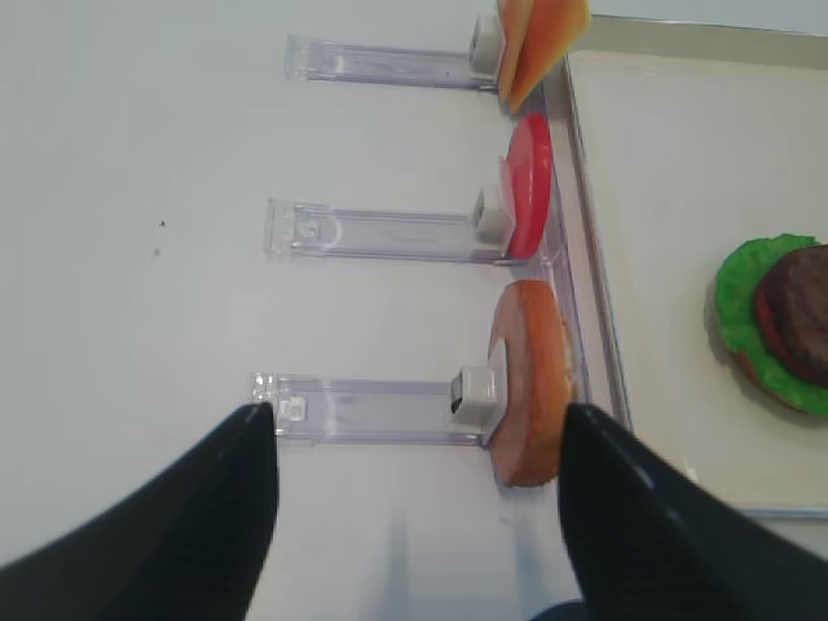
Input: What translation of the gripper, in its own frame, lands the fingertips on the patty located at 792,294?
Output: right: 0.208 m, down: 0.064 m and forward: 0.219 m
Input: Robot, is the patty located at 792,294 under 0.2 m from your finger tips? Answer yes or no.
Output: no
